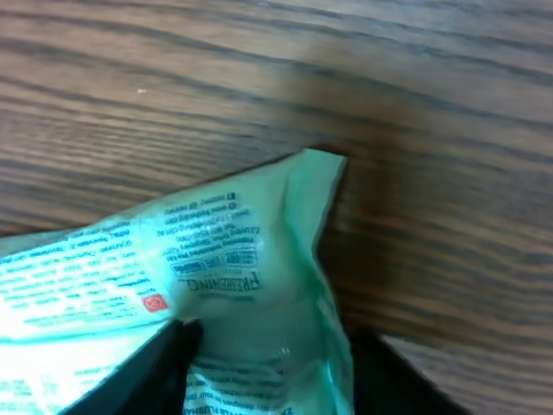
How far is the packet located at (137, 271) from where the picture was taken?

roughly 9.7 centimetres

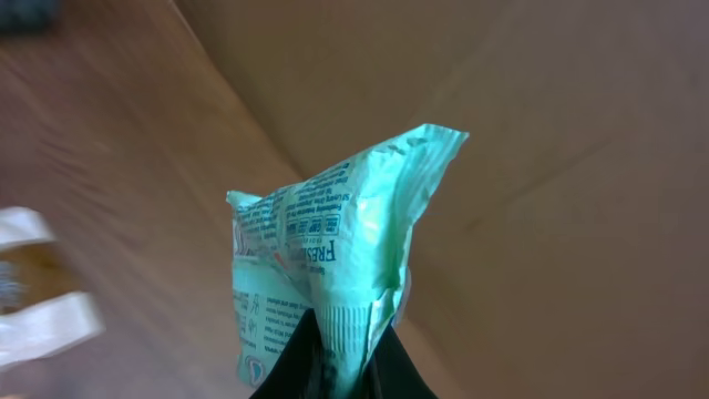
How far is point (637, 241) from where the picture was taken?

roughly 32.6 centimetres

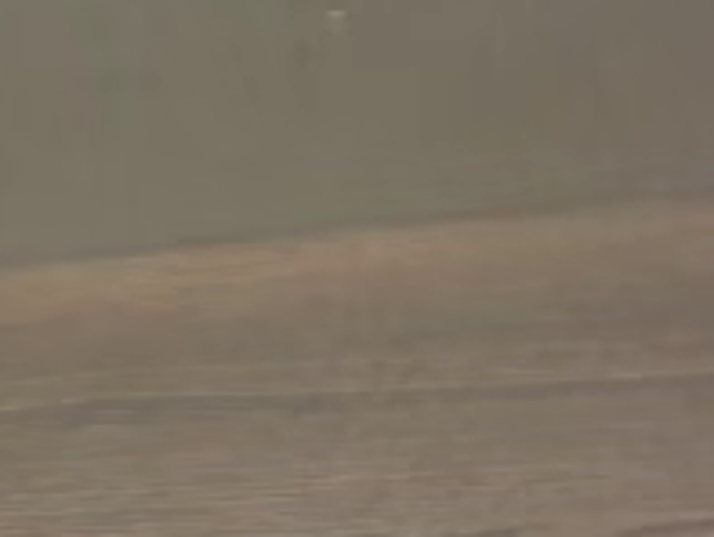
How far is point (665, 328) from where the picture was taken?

roughly 52.0 centimetres

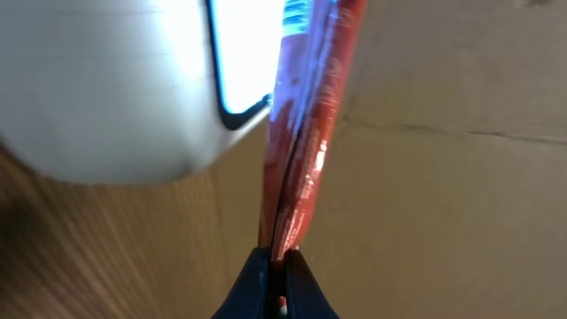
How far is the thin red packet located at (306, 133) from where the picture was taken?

roughly 8.7 centimetres

